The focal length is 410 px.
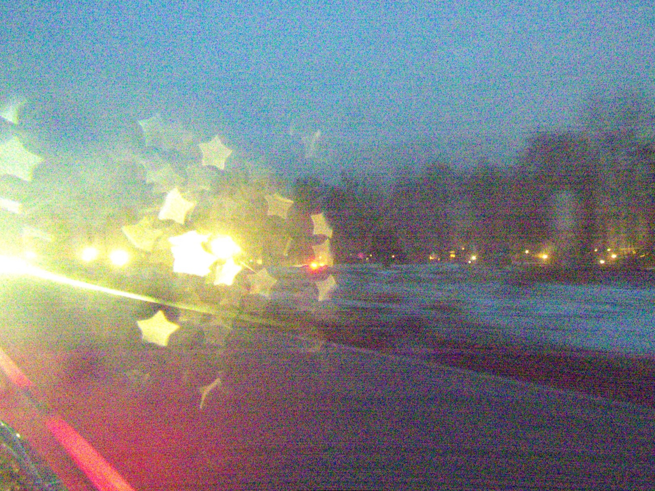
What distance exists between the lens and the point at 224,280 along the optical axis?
16988 millimetres

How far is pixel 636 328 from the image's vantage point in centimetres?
606

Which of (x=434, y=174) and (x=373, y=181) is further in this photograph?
(x=373, y=181)

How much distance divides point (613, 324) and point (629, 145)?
2550 cm

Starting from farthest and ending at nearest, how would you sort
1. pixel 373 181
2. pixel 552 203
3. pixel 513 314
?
1. pixel 373 181
2. pixel 552 203
3. pixel 513 314

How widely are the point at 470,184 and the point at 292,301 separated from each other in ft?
193

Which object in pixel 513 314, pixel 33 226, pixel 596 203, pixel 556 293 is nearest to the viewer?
pixel 513 314

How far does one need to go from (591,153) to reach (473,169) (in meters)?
37.5

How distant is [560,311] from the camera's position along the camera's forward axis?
24.8ft

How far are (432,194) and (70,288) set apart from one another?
62.2 metres

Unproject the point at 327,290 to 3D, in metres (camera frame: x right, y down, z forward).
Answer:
(0.01, 1.31, 12.27)

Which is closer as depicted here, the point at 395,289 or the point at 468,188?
the point at 395,289

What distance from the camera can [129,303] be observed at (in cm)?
1161

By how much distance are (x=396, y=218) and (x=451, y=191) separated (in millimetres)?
11077

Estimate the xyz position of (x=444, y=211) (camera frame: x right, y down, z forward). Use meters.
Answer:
(19.95, -5.60, 68.46)

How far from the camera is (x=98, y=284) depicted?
54.2ft

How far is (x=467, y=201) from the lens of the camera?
6251cm

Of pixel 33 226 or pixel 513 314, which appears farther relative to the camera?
pixel 33 226

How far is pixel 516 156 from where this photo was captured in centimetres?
5390

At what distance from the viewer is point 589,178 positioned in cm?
2637

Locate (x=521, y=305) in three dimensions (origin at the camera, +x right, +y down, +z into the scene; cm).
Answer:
(381, 114, 784)

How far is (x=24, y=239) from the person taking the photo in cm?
4632

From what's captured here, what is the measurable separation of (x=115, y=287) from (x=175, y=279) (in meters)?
4.21
